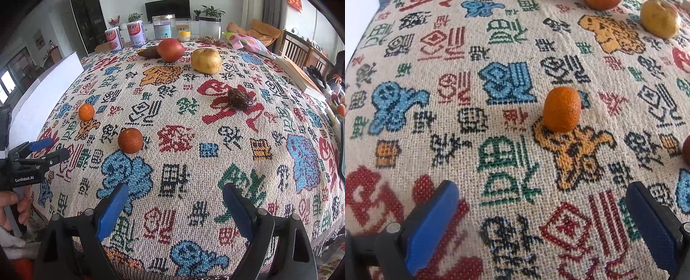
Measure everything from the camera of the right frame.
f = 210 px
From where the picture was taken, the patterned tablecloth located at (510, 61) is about 0.19 meters away.
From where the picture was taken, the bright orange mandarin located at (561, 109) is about 0.13 meters away.
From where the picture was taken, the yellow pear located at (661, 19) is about 0.22 meters away.
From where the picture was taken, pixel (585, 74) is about 0.19 meters away.
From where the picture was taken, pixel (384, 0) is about 0.27 meters away.
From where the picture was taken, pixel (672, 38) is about 0.25 meters away.
